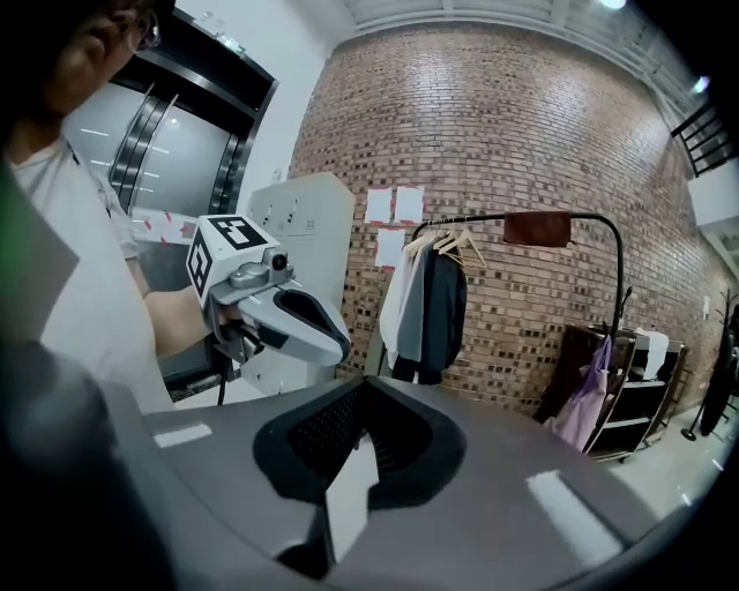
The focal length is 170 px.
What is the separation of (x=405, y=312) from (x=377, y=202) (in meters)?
0.999

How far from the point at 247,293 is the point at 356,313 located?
130.2 cm

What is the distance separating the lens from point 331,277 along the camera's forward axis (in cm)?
127.5

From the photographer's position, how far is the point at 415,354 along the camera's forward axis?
0.706 m

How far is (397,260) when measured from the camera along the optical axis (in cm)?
129.6

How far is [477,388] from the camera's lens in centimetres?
111.8

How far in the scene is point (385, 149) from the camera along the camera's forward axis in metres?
1.272

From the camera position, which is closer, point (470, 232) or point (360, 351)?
point (470, 232)

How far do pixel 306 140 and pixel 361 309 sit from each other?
2033 mm

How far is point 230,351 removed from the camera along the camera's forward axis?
172 millimetres

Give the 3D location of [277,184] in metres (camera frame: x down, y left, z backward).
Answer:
(-0.866, 0.727, -1.170)

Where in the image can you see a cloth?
(537, 229)

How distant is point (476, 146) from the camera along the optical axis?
1.006m

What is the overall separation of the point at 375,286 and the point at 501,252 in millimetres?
966

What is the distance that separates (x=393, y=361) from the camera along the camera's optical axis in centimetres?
84.2

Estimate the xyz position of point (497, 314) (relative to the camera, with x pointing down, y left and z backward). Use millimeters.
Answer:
(158, -907, -1063)

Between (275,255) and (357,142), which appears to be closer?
(275,255)

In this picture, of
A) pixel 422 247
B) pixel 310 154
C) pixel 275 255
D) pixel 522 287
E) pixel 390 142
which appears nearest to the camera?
pixel 275 255
